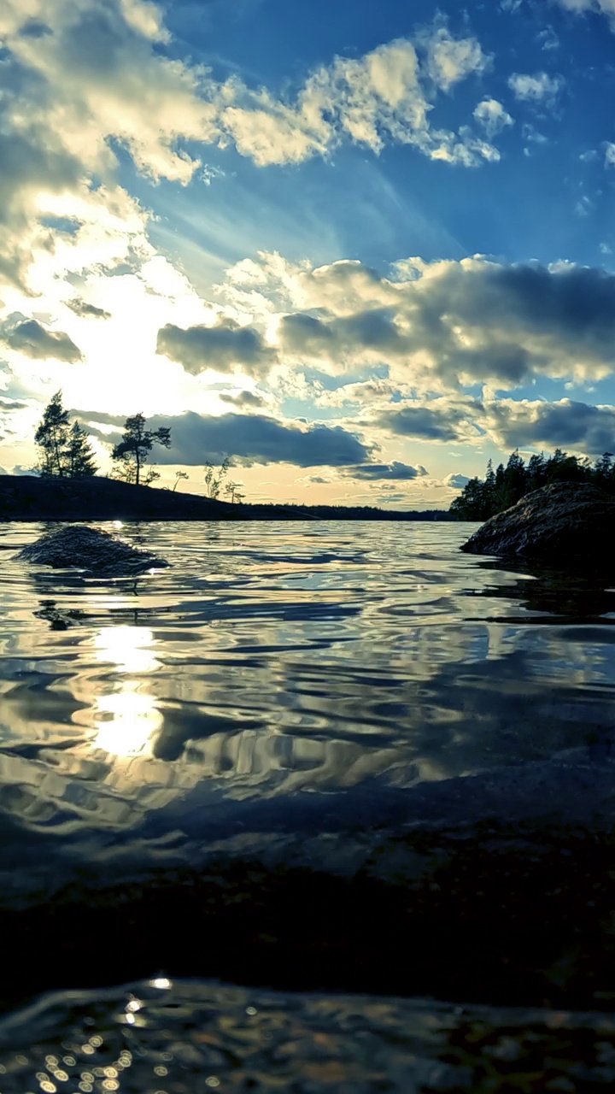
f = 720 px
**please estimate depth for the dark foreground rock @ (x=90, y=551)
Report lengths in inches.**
Somewhere near 155.4 inches.

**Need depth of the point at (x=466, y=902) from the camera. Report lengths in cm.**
91.7 centimeters from the camera.

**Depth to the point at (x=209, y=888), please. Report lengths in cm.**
About 93.3 centimeters.

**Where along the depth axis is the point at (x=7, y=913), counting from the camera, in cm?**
I'd say 89.5 centimeters.

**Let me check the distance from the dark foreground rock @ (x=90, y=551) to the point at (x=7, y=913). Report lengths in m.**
Close to 3.188 meters.

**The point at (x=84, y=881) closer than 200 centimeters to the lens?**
Yes

